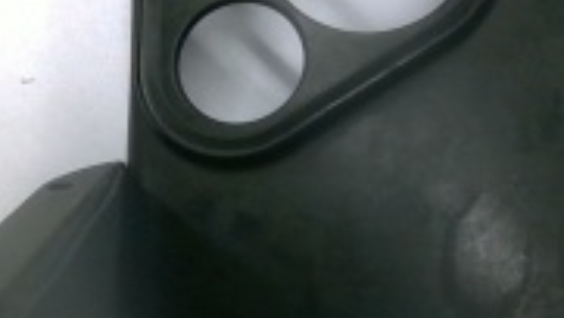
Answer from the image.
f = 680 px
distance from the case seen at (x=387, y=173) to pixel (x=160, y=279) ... 3.0 centimetres
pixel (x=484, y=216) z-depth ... 7.9 centimetres
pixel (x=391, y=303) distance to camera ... 7.8 centimetres
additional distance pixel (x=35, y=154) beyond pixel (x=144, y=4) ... 2.3 centimetres
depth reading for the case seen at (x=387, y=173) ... 8.1 centimetres
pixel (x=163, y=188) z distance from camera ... 8.5 centimetres
